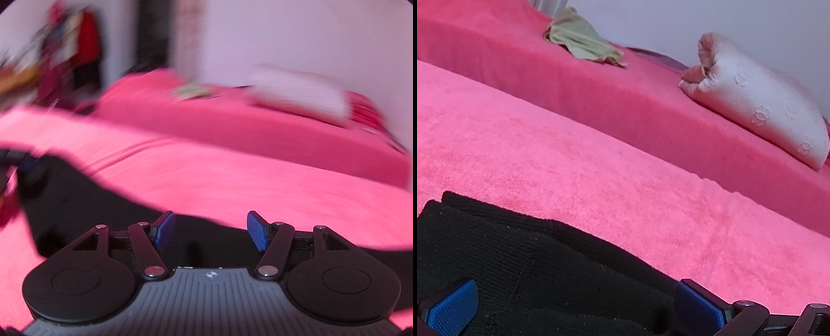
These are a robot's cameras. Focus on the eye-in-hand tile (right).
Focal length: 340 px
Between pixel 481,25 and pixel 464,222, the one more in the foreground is pixel 464,222.
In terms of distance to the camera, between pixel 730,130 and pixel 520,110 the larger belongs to pixel 730,130.
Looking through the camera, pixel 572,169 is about 28 cm away.
